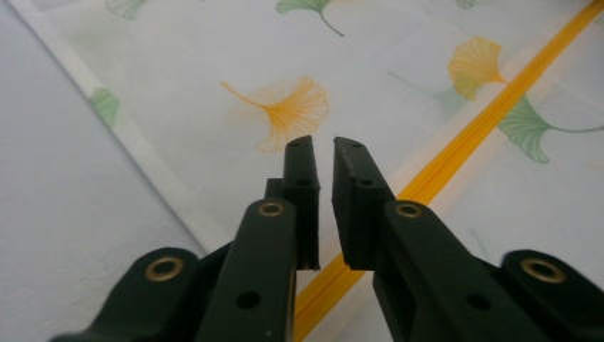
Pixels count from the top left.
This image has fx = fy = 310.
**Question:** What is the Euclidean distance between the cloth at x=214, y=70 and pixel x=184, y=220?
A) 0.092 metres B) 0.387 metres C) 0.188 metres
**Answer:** A) 0.092 metres

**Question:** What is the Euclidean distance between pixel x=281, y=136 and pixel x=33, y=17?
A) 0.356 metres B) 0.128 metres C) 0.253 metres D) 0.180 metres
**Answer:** D) 0.180 metres

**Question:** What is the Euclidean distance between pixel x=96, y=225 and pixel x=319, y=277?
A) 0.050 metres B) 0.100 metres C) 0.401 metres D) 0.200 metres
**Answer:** B) 0.100 metres

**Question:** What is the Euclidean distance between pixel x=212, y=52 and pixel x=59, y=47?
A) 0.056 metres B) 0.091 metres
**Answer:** B) 0.091 metres

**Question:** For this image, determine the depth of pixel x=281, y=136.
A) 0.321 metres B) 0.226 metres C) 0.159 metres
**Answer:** C) 0.159 metres

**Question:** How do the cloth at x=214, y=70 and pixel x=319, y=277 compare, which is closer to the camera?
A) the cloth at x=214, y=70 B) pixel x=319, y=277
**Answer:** B) pixel x=319, y=277

